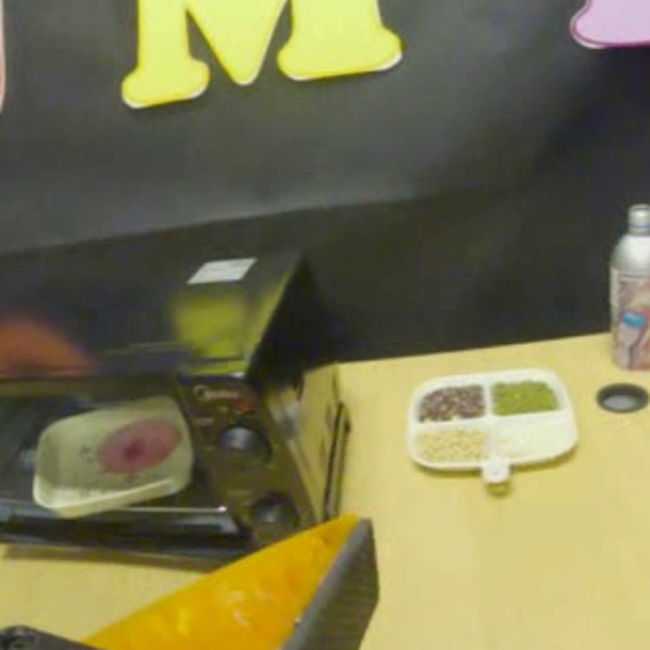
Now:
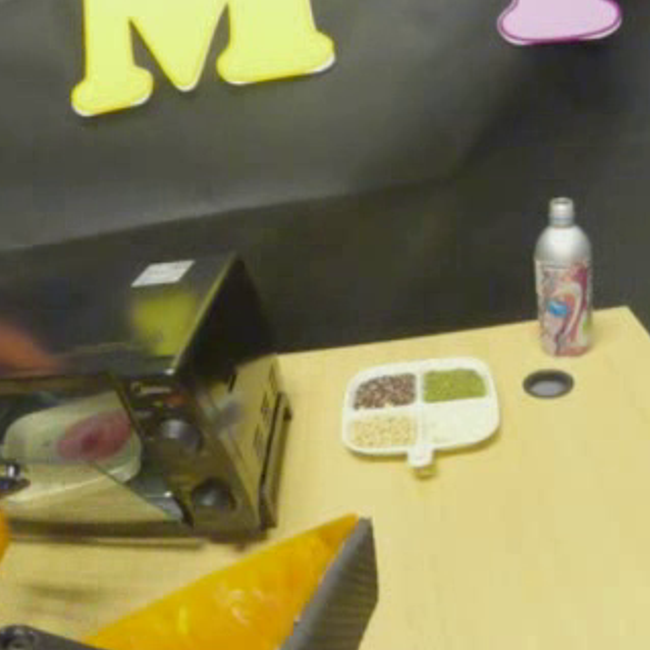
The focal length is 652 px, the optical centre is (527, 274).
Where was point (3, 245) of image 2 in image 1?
[42, 241]
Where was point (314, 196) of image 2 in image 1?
[378, 198]
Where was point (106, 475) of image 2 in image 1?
[153, 486]
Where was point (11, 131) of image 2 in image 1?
[56, 121]
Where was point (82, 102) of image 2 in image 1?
[133, 94]
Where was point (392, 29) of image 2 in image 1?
[461, 28]
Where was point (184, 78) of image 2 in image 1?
[243, 71]
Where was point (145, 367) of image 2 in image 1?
[205, 369]
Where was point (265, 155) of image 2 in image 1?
[327, 155]
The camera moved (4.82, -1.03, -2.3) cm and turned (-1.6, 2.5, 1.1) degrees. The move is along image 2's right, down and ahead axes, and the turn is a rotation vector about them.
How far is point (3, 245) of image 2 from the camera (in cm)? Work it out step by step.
In image 1: (42, 241)
Lens distortion: too large to triangulate
Estimated depth ≈ 63.9 cm
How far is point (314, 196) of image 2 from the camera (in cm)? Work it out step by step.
In image 1: (378, 198)
Lens distortion: too large to triangulate
Estimated depth ≈ 74.3 cm
